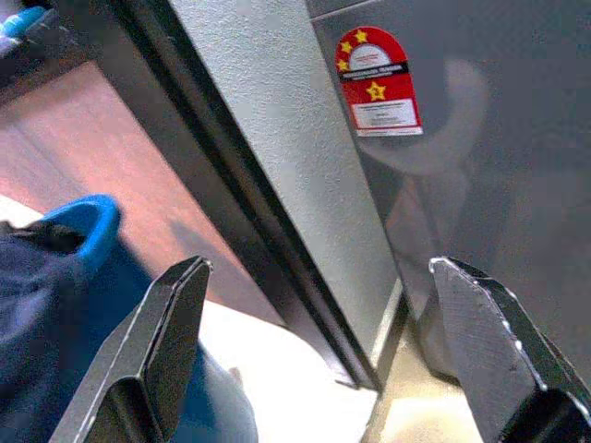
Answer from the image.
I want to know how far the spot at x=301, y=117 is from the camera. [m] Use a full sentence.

Relative to the camera, the spot at x=301, y=117 sits at a depth of 0.519 m.

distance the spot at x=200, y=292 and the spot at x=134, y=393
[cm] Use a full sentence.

The distance separating the spot at x=200, y=292 and the spot at x=134, y=393 is roughly 3.7 cm.

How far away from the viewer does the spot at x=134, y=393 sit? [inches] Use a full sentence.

The depth of the spot at x=134, y=393 is 2.6 in.

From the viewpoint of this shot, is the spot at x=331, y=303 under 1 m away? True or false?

true

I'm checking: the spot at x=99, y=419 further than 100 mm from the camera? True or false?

false

